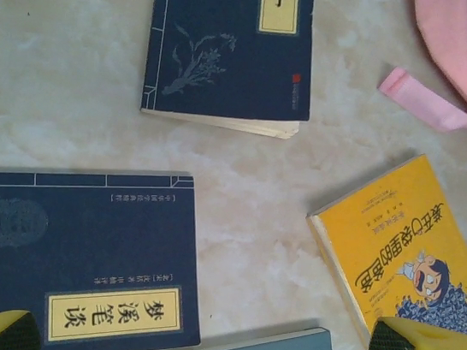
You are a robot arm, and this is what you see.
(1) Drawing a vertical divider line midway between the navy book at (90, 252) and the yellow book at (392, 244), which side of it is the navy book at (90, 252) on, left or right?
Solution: left
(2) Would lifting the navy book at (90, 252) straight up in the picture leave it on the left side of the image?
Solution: yes
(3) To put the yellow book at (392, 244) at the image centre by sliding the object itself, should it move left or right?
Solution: left
